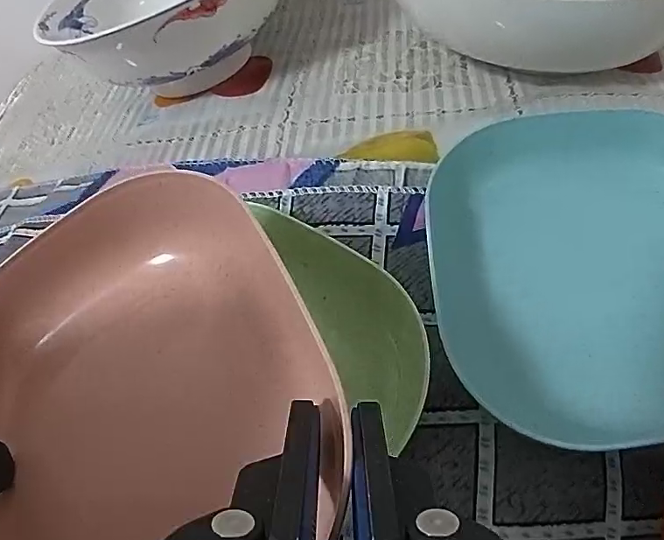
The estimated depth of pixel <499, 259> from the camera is 20 cm.
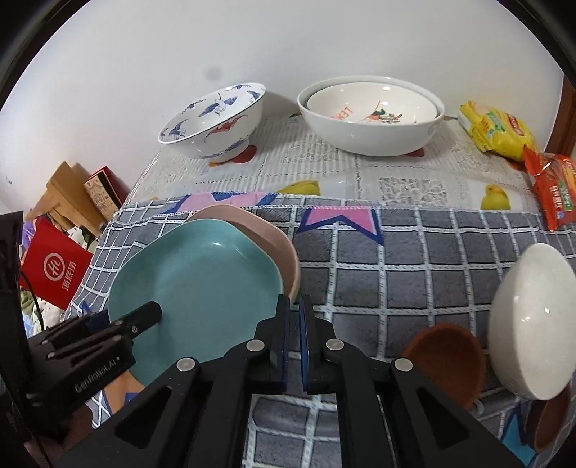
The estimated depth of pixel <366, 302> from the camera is 16 cm.
